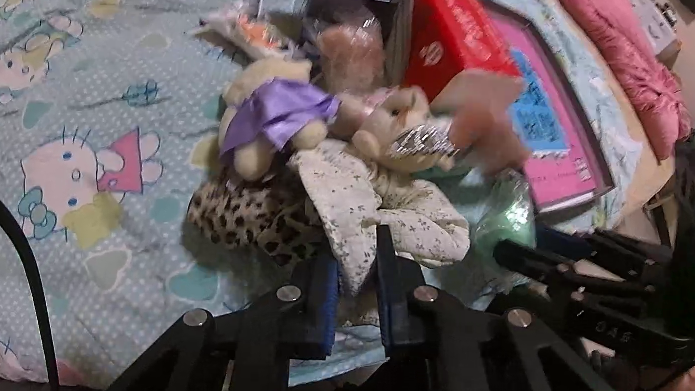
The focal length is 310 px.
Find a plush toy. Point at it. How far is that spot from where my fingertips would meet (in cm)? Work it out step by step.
Where the fingertips would meet: pixel (358, 235), depth ≈ 13.1 cm
Plush toy: pixel (275, 108), depth ≈ 12.9 cm
Forward = object depth - fingertip depth = 12.9 - 13.1 = -0.2 cm
Right of the fingertips ≈ -3.6 cm
Down from the fingertips ≈ -5.6 cm
Straight-line distance = sqrt(forward^2 + right^2 + down^2) = sqrt((-0.2)^2 + (-3.6)^2 + (-5.6)^2) = 6.7 cm
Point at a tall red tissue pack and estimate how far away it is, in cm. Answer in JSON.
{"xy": [442, 34], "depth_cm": 19.4}
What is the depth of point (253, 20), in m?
0.218
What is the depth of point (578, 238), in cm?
17.1
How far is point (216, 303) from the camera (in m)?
0.142
